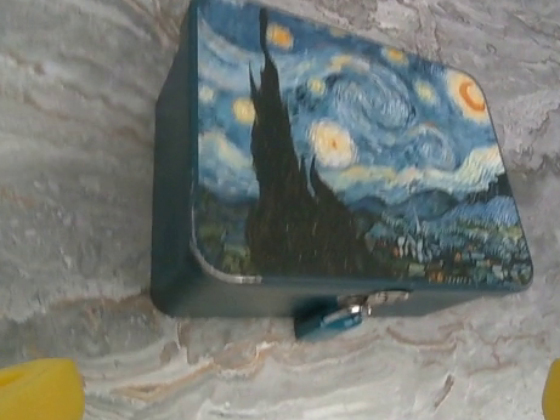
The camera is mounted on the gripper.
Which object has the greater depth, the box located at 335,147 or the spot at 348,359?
the spot at 348,359
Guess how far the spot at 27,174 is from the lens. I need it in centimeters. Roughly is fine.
22 cm
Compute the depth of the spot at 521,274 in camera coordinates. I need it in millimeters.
225 mm
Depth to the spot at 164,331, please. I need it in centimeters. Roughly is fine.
22 cm
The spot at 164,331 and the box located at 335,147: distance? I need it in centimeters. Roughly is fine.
11 cm
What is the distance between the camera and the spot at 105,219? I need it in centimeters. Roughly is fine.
22 cm
